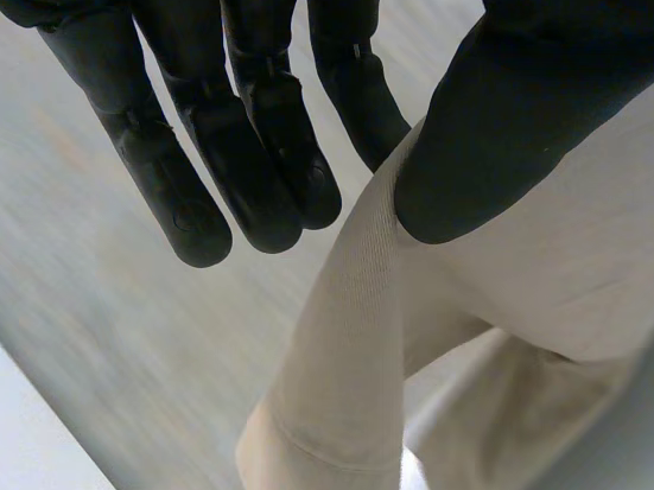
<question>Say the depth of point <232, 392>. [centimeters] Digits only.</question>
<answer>60.4</answer>
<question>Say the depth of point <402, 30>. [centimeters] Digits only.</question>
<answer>67.1</answer>
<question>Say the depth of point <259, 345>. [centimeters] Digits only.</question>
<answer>61.2</answer>
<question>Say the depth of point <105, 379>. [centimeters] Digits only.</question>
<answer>59.9</answer>
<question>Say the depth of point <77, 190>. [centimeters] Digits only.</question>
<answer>62.3</answer>
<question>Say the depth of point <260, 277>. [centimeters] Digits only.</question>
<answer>62.2</answer>
